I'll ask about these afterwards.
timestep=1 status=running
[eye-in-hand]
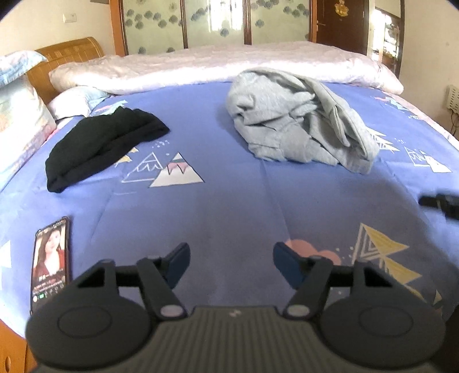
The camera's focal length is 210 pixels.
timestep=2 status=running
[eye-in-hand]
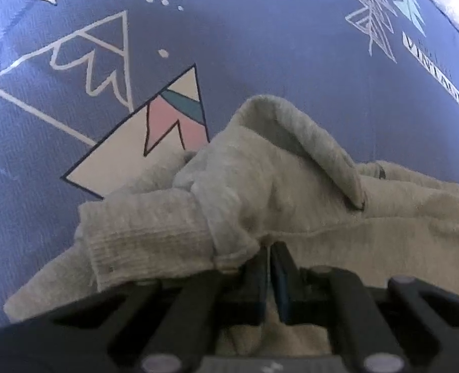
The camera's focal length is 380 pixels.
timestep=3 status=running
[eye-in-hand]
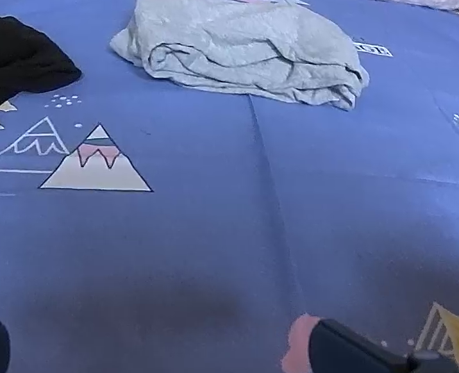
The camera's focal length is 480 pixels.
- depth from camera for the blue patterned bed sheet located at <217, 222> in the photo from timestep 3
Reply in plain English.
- The blue patterned bed sheet located at <217, 222> in the photo from timestep 3 appears at a camera distance of 34.4 cm.
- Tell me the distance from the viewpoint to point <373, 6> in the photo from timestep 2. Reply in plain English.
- Point <373, 6> in the photo from timestep 2 is at a depth of 40.8 cm.
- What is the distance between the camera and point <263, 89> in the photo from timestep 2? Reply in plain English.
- The camera sees point <263, 89> in the photo from timestep 2 at a depth of 23.8 cm.
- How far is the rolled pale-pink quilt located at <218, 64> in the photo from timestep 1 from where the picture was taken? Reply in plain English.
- Measured from the camera, the rolled pale-pink quilt located at <218, 64> in the photo from timestep 1 is 76.6 cm away.
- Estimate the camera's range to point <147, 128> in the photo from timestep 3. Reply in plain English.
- The camera depth at point <147, 128> in the photo from timestep 3 is 43.5 cm.
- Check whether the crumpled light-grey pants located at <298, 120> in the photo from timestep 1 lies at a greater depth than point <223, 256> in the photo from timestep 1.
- Yes
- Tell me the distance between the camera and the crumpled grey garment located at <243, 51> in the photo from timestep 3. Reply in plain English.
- In camera coordinates, the crumpled grey garment located at <243, 51> in the photo from timestep 3 has a depth of 51.6 cm.
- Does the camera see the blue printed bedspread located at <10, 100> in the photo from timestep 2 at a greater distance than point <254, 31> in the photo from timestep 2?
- No
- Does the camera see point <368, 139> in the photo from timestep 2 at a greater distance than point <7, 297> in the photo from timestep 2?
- Yes
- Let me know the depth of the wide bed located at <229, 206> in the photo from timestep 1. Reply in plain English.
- The distance from the camera to the wide bed located at <229, 206> in the photo from timestep 1 is 27.7 cm.
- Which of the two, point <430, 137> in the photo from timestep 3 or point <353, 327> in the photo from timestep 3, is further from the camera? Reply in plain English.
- Of point <430, 137> in the photo from timestep 3 and point <353, 327> in the photo from timestep 3, the one sitting further away is point <430, 137> in the photo from timestep 3.
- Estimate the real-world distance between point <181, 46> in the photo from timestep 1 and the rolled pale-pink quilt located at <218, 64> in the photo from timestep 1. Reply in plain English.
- distance from point <181, 46> in the photo from timestep 1 to the rolled pale-pink quilt located at <218, 64> in the photo from timestep 1 is roughly 146.7 cm
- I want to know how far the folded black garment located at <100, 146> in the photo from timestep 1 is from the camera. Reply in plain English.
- The distance between the lens and the folded black garment located at <100, 146> in the photo from timestep 1 is 36.9 cm.
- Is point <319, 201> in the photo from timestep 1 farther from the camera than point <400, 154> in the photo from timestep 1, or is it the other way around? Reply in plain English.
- For point <319, 201> in the photo from timestep 1 versus point <400, 154> in the photo from timestep 1, the deeper object is point <400, 154> in the photo from timestep 1.
